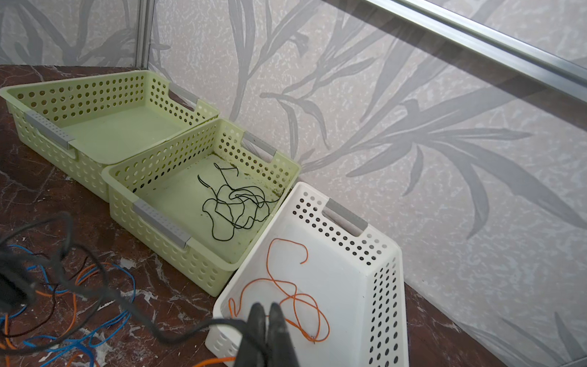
Is pixel (273, 53) or pixel (275, 210) the nearer one?
Pixel (275, 210).
What is the distance between the camera and pixel (553, 312) in cm?
48.2cm.
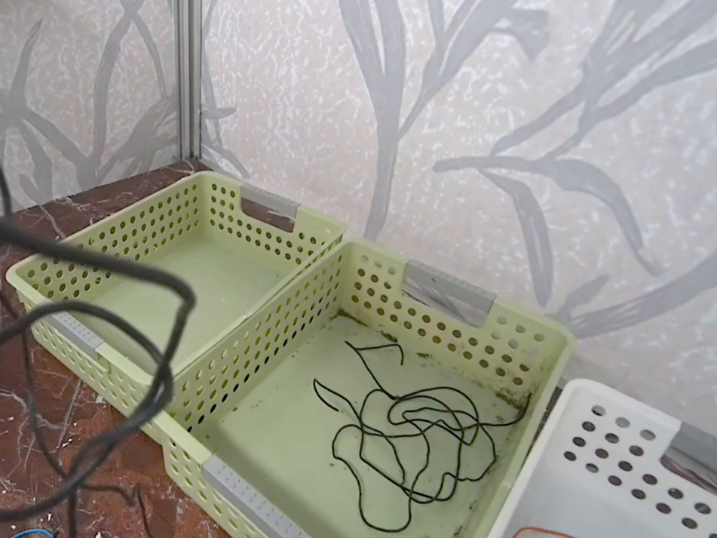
Is pixel (635, 500) or pixel (439, 254) the nearer one?
Pixel (635, 500).
What is the distance between the camera and pixel (155, 167) in cm?
85.0cm.
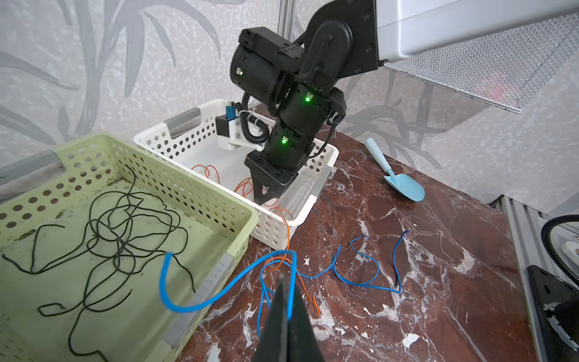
Is pixel (289, 100) or pixel (384, 283) the nearer one?
Pixel (289, 100).
What is the distance between the camera and pixel (326, 150) in cm?
40.9cm.
